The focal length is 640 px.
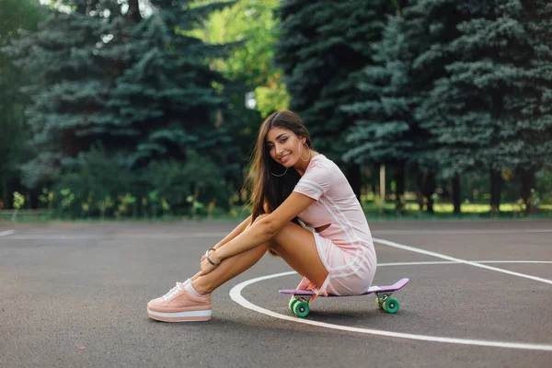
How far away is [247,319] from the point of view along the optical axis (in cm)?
503

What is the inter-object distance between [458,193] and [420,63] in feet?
18.9

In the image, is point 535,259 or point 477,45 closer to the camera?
point 535,259

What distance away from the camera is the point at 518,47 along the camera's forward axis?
21.0 meters

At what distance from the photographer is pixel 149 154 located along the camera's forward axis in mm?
23547

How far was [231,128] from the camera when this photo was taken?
2919 centimetres

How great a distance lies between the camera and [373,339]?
4.29 m

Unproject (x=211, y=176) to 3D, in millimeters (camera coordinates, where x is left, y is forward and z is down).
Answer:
(2241, 21969, -270)

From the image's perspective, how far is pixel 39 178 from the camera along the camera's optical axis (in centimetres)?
2520

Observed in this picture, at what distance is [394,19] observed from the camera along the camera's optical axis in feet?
73.2

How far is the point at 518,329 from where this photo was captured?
180 inches

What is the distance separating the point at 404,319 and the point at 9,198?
36571 millimetres

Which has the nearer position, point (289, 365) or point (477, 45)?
point (289, 365)

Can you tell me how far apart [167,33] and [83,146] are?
5.60 m

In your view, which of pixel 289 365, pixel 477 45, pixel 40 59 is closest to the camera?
pixel 289 365

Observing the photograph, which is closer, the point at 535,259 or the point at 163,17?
the point at 535,259

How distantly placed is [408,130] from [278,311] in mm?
17847

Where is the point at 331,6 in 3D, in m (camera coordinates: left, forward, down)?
(-2.10, 23.95, -6.67)

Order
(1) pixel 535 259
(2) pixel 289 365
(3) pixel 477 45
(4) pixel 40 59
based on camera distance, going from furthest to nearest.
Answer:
(4) pixel 40 59
(3) pixel 477 45
(1) pixel 535 259
(2) pixel 289 365

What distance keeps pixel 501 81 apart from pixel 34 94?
774 inches

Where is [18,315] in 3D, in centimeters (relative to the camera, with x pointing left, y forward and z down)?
(218, 538, 111)

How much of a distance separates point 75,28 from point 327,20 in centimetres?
973

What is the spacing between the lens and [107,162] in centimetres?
2211
